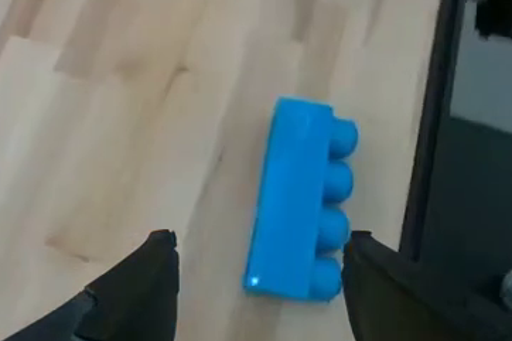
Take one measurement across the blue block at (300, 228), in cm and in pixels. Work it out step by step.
True size: about 12.8 cm
Opposite edges: (289, 298), (320, 103)
Size in pixels = sqrt((320 - 289)^2 + (298 - 103)^2) = 197 px
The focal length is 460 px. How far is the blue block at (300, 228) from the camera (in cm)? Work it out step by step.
Depth = focal length * true size / size in pixels = 460 * 12.8 / 197 = 29.9 cm
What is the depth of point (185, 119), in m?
0.335
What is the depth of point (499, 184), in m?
1.180
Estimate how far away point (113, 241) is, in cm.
30.6
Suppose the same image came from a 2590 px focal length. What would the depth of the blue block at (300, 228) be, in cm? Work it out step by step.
Depth = focal length * true size / size in pixels = 2590 * 12.8 / 197 = 168.3 cm
